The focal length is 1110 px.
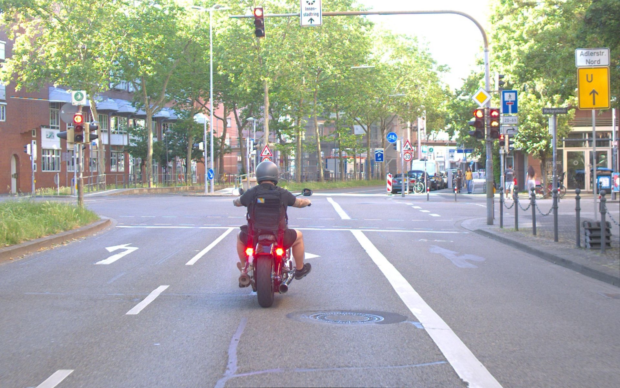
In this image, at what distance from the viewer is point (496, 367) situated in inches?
342

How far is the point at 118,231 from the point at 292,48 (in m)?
42.9

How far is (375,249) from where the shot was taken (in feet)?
68.1

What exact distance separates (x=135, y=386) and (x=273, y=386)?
3.20 feet

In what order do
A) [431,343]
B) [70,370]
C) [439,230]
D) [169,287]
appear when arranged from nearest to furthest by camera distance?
[70,370] → [431,343] → [169,287] → [439,230]

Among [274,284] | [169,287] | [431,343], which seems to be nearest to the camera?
[431,343]

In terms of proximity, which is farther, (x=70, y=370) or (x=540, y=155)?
(x=540, y=155)

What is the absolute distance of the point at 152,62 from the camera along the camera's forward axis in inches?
3137

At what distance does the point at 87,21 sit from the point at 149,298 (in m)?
60.6

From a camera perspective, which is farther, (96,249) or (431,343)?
(96,249)

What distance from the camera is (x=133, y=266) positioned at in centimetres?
1703

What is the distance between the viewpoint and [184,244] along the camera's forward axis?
2178 centimetres

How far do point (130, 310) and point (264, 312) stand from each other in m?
1.50

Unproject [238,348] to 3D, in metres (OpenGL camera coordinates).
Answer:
(-0.60, -1.35, -9.51)

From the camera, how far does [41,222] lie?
2213cm

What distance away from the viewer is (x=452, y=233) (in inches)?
1033

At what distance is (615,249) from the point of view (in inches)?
737

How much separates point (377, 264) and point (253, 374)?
9327mm

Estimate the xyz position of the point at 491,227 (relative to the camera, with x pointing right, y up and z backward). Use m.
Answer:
(4.77, -0.96, -28.79)

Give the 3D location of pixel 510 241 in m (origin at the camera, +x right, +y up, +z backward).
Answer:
(4.30, -1.08, -23.55)

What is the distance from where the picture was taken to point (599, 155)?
64.2m

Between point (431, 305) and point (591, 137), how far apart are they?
5284 cm

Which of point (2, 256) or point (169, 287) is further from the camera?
point (2, 256)
